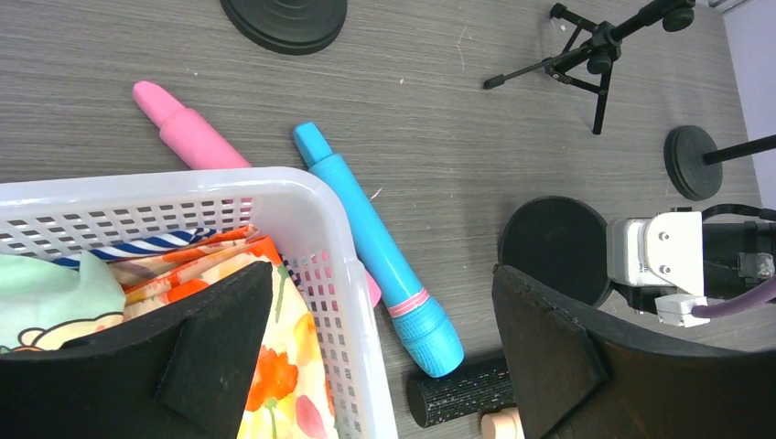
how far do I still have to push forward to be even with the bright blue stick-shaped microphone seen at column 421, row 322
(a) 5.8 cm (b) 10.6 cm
(a) 5.8 cm
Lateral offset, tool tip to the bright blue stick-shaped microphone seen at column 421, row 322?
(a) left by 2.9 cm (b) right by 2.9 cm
(b) right by 2.9 cm
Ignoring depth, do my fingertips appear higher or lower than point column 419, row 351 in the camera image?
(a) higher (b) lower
(a) higher
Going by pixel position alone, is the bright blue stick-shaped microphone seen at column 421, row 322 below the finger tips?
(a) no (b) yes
(b) yes
